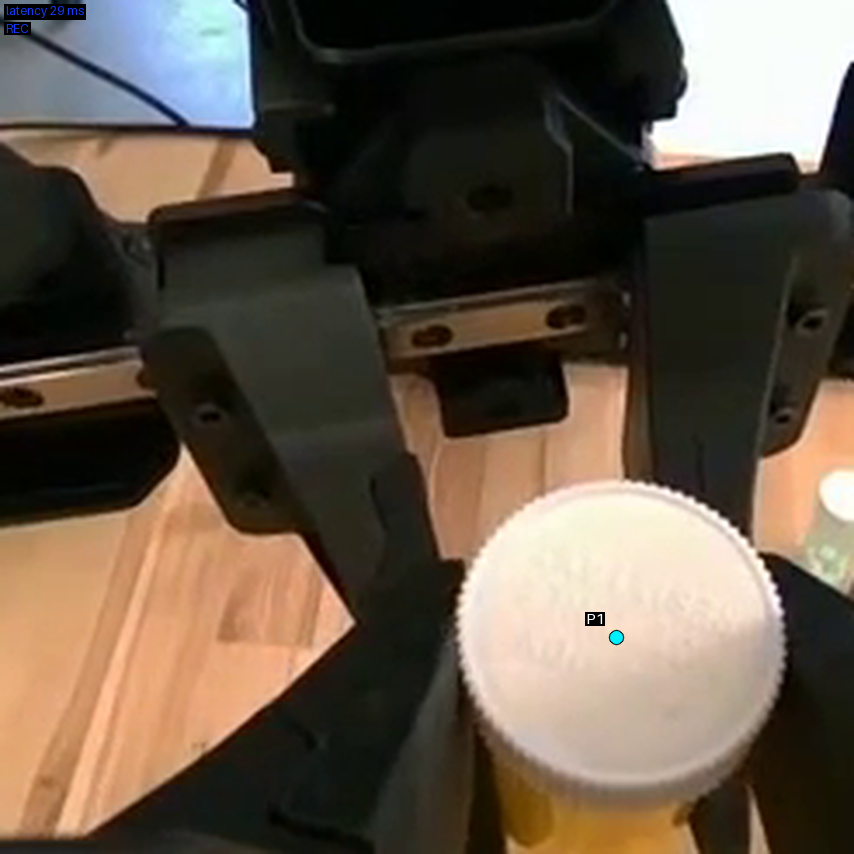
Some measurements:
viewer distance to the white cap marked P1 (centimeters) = 9
